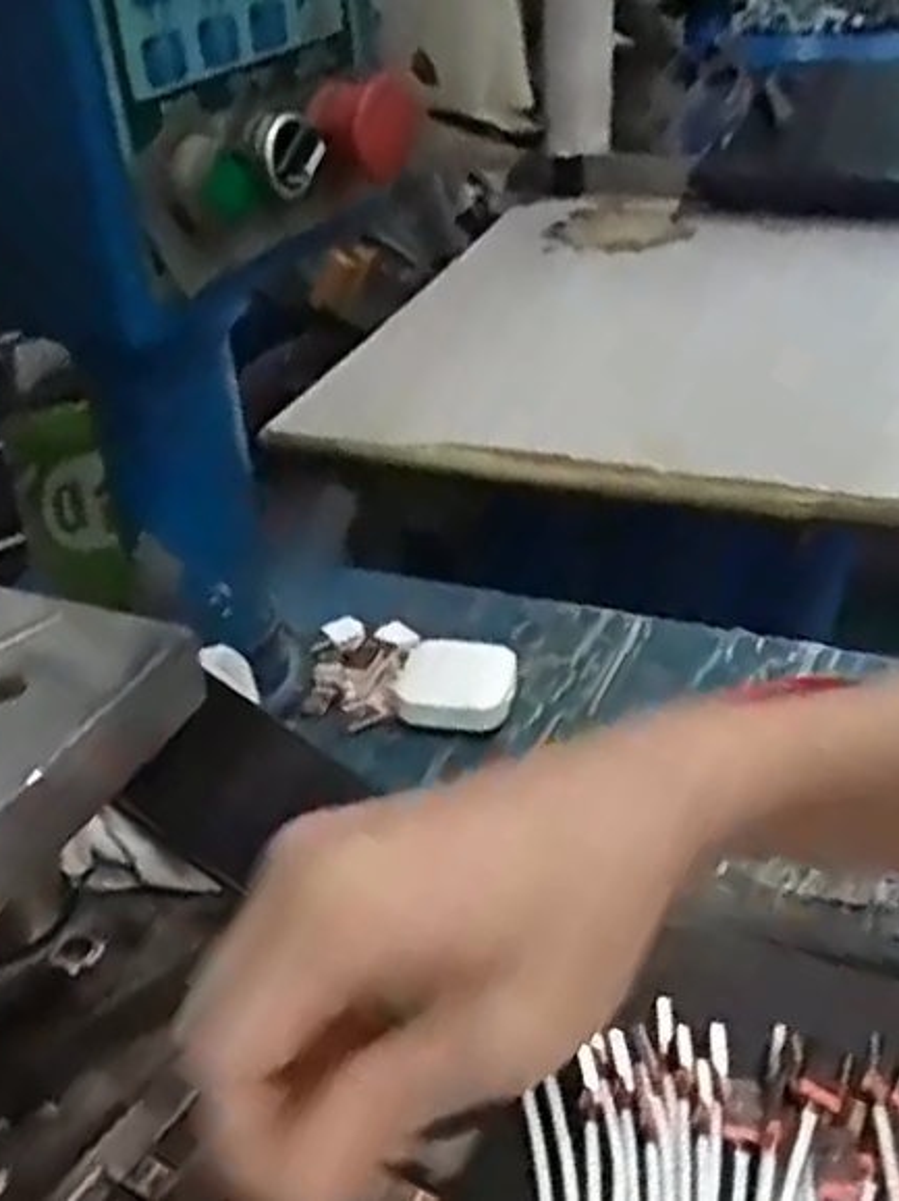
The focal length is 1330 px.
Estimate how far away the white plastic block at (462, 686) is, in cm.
58.1
